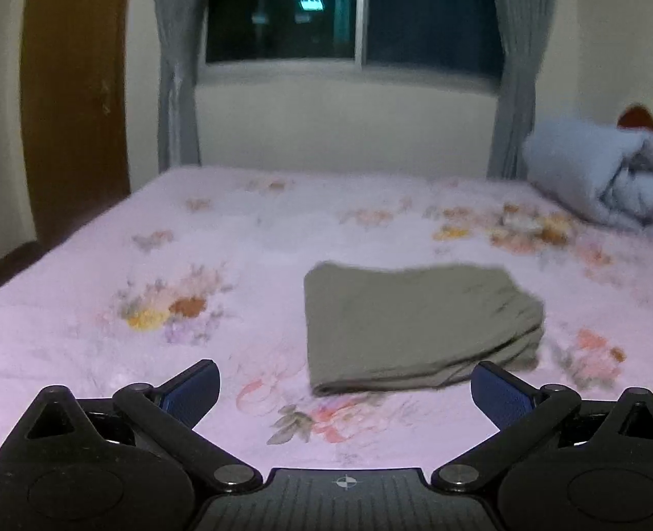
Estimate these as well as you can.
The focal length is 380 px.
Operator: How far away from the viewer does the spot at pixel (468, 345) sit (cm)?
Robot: 40.4 cm.
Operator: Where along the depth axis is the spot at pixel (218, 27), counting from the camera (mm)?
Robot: 1636 mm.
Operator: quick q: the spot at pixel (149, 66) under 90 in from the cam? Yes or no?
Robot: Yes.
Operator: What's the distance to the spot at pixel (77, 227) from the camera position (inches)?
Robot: 76.4 in.
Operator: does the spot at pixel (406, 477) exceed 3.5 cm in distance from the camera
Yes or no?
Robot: Yes.
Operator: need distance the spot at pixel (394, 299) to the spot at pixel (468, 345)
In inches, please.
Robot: 5.3 in.
